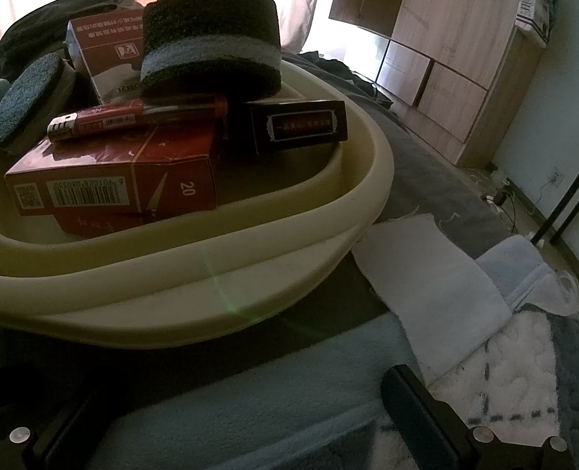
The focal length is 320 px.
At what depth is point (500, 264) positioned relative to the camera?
164mm

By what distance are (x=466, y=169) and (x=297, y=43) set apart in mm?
1338

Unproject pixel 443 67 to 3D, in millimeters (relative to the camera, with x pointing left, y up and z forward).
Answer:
(-837, 915, 1393)

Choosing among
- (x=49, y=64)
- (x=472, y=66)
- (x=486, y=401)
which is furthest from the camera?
(x=472, y=66)

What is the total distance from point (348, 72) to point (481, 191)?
3.211 feet

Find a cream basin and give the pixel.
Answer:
(167, 307)

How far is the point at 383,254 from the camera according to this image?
0.488ft

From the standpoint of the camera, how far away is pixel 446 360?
0.373ft

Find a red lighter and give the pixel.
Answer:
(136, 118)

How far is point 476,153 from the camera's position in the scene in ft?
4.967

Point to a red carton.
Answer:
(116, 180)

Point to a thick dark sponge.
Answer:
[210,47]

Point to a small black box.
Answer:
(300, 126)

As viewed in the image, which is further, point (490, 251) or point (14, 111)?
point (490, 251)

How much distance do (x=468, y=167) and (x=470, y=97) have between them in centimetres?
41.1

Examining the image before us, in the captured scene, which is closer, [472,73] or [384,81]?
[472,73]

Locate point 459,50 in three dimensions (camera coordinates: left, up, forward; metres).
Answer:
(-0.893, 0.975, 1.271)

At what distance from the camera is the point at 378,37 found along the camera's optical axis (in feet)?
5.604

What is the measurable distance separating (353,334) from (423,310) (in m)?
0.038

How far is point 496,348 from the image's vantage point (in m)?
0.122

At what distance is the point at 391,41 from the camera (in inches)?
64.07

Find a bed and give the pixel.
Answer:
[300,440]

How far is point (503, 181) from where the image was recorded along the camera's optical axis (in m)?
1.536
